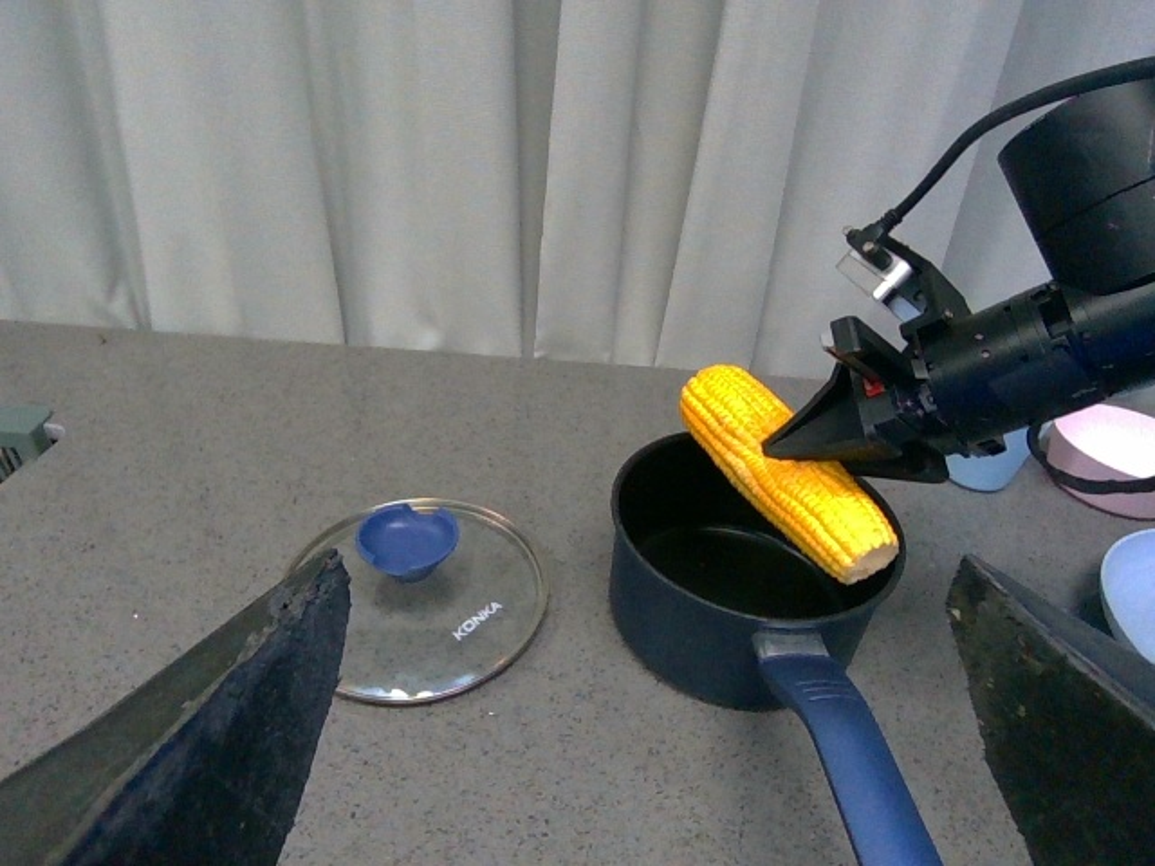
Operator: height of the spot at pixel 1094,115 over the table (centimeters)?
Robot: Approximately 31.3 cm
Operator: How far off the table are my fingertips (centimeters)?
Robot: Approximately 27.6 cm
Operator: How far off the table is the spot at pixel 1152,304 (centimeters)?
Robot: Approximately 25.8 cm
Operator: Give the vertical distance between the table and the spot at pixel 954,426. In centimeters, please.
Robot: Approximately 18.9 cm
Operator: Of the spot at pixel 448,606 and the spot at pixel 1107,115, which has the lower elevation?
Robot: The spot at pixel 448,606
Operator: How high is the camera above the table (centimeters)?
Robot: Approximately 34.7 cm
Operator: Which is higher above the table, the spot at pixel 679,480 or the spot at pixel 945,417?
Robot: The spot at pixel 945,417
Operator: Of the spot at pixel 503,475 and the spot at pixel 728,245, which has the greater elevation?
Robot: The spot at pixel 728,245
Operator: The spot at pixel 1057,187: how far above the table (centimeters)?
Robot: Approximately 28.9 cm
